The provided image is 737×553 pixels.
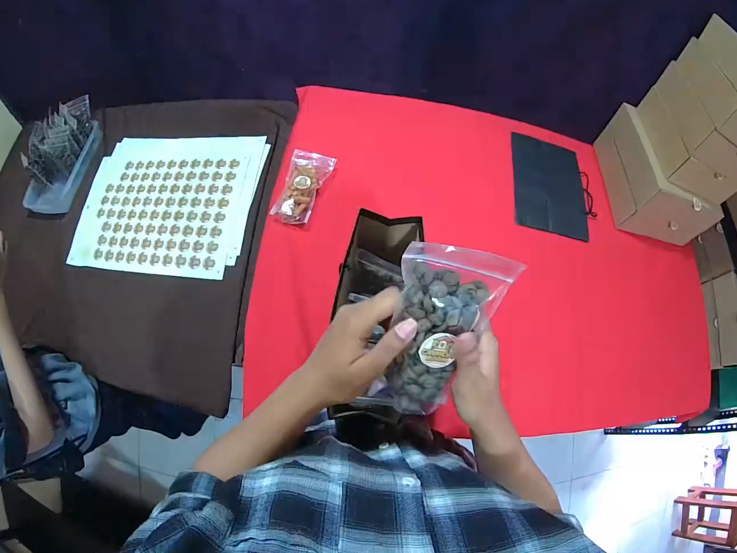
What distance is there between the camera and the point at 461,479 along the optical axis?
29.9cm

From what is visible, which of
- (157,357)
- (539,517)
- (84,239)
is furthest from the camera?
(84,239)

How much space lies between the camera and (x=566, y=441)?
1.336 metres

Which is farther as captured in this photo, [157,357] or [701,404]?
[701,404]

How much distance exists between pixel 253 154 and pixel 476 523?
86.4cm

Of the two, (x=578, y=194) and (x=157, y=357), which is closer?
(x=157, y=357)

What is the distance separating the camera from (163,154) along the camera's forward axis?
2.625ft

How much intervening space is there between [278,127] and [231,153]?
139mm

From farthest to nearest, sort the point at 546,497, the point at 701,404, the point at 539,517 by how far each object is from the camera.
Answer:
the point at 701,404
the point at 546,497
the point at 539,517

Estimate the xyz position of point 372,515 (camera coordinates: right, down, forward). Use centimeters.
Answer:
(0.0, 18.6, 22.8)

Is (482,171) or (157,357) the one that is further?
(482,171)

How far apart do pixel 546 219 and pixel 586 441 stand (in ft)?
4.245

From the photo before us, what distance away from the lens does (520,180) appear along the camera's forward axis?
2.583 ft

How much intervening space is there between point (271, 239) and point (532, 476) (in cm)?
62.6

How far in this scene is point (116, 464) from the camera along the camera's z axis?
3.864 feet

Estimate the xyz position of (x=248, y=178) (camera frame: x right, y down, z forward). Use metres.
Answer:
(-0.290, -0.234, 0.790)

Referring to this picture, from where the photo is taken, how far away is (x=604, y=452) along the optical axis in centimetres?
136.2

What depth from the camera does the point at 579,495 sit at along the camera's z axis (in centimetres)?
126.8

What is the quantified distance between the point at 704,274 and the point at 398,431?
1.159m

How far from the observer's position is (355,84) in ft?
2.616

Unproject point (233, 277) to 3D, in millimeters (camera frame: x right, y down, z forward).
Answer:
(-291, 2, 718)

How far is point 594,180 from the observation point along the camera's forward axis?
0.816 metres

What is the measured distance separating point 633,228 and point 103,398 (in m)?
1.388
